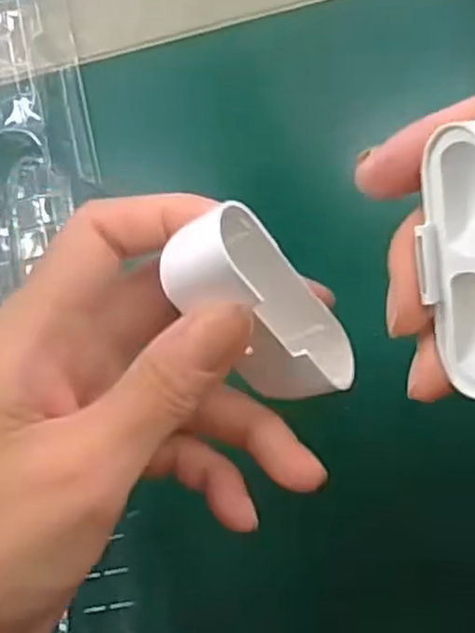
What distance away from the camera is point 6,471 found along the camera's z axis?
16.2cm

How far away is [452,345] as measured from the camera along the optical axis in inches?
7.10

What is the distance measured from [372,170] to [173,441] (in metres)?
0.10

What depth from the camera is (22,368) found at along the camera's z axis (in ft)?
0.57

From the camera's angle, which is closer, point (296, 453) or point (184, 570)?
point (296, 453)

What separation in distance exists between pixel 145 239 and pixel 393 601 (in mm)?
222

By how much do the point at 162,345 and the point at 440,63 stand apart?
0.765 ft

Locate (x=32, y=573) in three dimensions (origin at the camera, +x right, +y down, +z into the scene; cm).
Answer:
(-4.6, 5.8, 16.0)

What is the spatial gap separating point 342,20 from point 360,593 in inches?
10.68

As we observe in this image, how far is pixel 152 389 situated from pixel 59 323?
0.099 ft

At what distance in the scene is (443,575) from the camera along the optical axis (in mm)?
321

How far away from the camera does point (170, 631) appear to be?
303mm

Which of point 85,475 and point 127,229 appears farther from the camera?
point 127,229

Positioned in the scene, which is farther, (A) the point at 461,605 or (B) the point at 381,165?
(A) the point at 461,605

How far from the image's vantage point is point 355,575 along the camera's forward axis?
0.33 metres

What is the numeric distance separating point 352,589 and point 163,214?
0.712ft

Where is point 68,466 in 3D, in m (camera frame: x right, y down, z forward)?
(-0.038, 0.034, 0.162)

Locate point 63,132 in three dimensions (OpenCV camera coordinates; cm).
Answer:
(-7.8, -8.3, 31.9)

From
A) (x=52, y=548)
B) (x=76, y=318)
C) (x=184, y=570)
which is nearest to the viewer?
(x=52, y=548)

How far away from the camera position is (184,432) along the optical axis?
220mm

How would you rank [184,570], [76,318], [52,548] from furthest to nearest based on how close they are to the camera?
[184,570]
[76,318]
[52,548]

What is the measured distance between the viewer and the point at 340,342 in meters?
0.21

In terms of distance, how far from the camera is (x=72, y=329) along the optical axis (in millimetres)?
188
